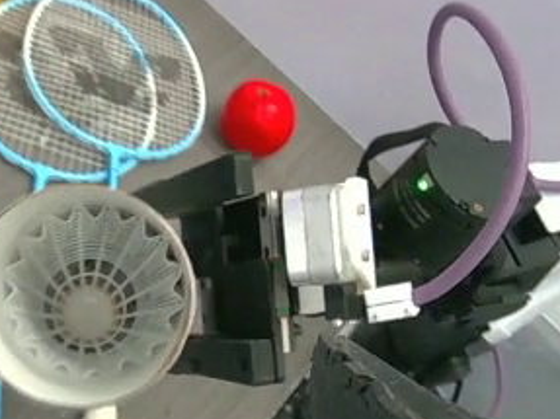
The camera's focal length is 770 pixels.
If I'm looking through this camera, how far away is pixel (281,281)? I need it in inches.
Approximately 14.6 inches.
Compute the depth of pixel (82,359) in camera coordinates. I need it in inches.
Pixel (82,359) sits about 8.6 inches away.
I want to know how far pixel (160,234) is from the camera. I need it in inches.
Pixel (160,234) sits about 8.5 inches away.
Say how far pixel (539,76) is from pixel (432,182). I need it in inches.
Roughly 20.2 inches in a straight line.
From this vantage point, how far off is pixel (539,76)? I need it in inches.
Looks like 33.2 inches.
Farther one, pixel (84,217) or pixel (432,182)?
Pixel (432,182) sits farther back.
Give me the range from the camera to pixel (203,197). I need it in inches.
15.0 inches.
